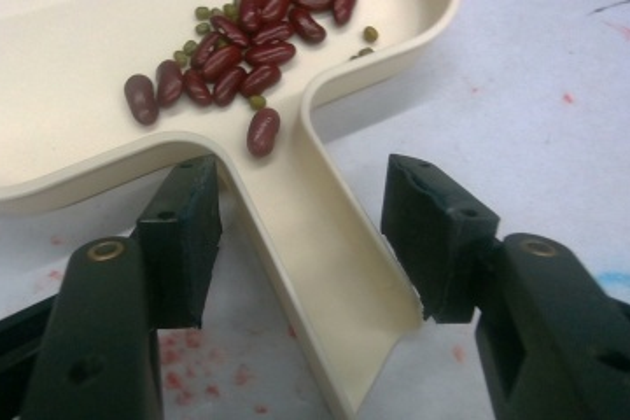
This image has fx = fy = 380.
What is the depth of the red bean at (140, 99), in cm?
12.4
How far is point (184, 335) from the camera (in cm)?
10.2
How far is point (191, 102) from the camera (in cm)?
12.4
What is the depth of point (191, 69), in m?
0.122
